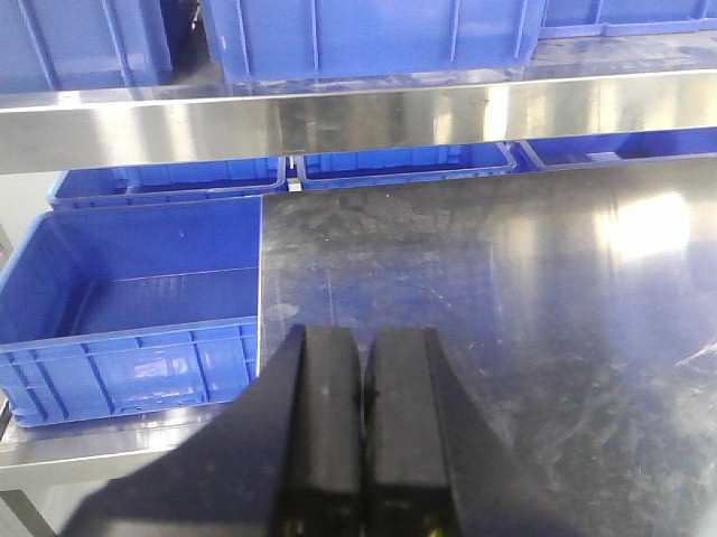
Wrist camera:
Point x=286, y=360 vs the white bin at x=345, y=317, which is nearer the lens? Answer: White bin not visible
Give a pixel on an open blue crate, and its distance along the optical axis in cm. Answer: x=129, y=303, 97.7 cm
